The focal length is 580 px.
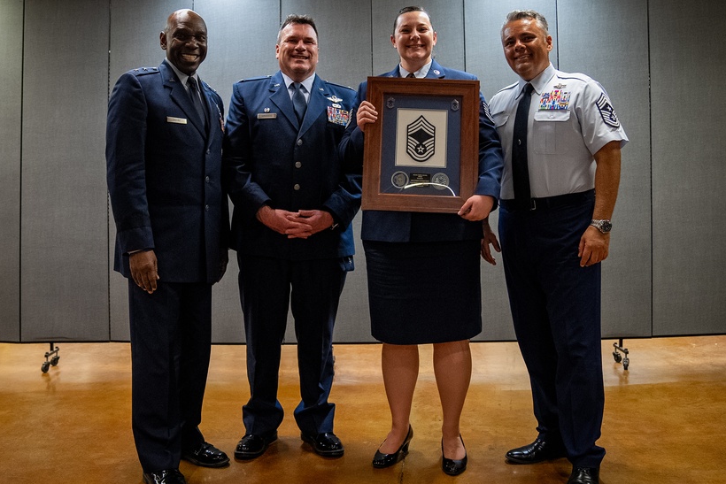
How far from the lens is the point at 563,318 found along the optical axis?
7.36 ft

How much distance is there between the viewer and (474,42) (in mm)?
4164

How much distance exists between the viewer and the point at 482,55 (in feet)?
13.7

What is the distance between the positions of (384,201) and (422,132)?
0.31m

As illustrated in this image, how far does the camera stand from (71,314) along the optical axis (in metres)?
4.36

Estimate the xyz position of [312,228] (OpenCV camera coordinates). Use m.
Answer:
(-0.21, -0.06, 2.44)

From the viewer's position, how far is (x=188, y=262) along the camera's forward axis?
2309mm

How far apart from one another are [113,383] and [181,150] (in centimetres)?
212

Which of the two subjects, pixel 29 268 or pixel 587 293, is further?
pixel 29 268

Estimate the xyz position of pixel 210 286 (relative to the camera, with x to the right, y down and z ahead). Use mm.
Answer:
(-646, 187, 2474)

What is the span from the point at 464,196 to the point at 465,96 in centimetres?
39

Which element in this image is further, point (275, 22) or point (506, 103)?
point (275, 22)

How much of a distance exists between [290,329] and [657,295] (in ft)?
8.77

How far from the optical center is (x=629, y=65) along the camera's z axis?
4073 mm

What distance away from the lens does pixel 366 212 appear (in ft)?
7.74

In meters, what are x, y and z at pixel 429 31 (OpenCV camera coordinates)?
(0.28, -0.87, 2.36)

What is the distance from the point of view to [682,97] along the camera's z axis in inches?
160

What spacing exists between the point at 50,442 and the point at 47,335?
5.91ft

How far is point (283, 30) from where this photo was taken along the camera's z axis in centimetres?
258

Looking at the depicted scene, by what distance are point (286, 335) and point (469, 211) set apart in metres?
2.47

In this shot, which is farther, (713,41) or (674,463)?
(713,41)
